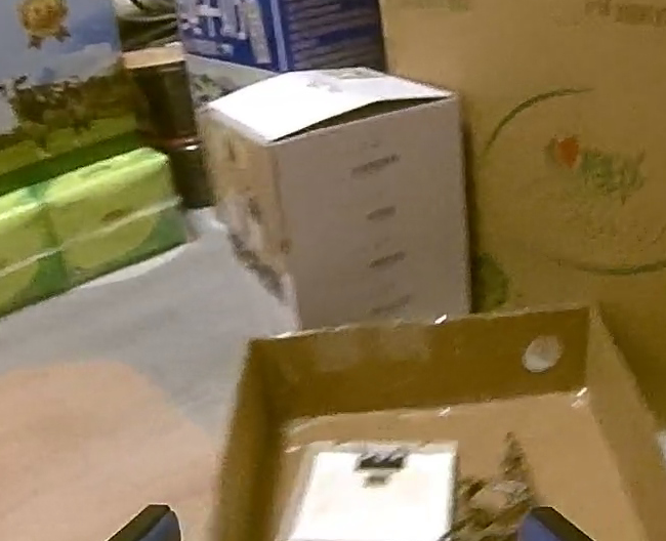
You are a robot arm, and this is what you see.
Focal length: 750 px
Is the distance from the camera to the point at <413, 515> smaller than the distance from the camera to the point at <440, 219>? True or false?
true
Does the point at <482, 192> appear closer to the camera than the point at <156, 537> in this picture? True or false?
false
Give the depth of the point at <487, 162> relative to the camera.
0.485 meters
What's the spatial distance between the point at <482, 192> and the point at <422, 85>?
0.085 meters
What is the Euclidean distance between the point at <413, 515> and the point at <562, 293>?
0.173 meters
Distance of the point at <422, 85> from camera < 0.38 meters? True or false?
false
